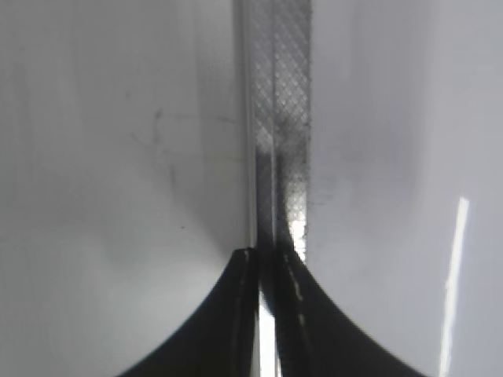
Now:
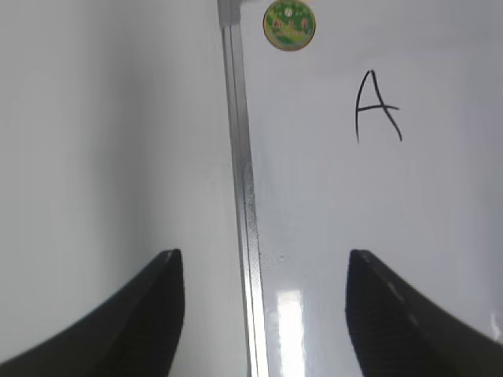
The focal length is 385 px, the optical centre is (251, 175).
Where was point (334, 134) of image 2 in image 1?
out of view
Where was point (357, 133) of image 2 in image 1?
out of view
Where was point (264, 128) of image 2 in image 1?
out of view
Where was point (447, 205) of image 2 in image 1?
out of view
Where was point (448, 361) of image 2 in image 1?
on the gripper
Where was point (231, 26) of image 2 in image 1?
out of view
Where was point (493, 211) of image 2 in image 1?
out of view
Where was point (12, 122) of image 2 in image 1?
out of view
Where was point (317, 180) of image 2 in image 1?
out of view
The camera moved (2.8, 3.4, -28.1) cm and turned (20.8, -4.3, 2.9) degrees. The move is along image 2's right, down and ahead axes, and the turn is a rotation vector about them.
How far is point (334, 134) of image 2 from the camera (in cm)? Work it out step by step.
Same point in image 1: out of view, so can't triangulate
Depth by eye ~ 40.2 cm
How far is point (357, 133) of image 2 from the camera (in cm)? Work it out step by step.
Same point in image 1: out of view, so can't triangulate
Depth by eye ~ 40.4 cm
